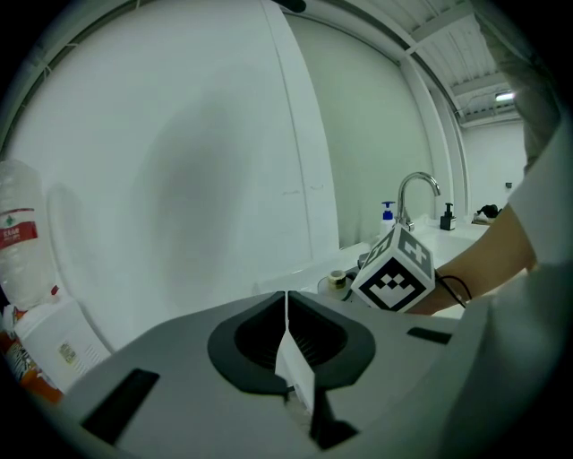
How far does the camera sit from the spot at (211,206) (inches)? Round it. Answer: approximately 11 inches
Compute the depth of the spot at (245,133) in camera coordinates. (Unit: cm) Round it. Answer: approximately 29 centimetres
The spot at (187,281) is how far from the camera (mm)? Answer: approximately 291 millimetres
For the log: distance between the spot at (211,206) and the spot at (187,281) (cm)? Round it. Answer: approximately 21 centimetres
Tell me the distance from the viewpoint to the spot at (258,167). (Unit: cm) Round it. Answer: approximately 31 centimetres
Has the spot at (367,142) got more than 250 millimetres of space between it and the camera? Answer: yep
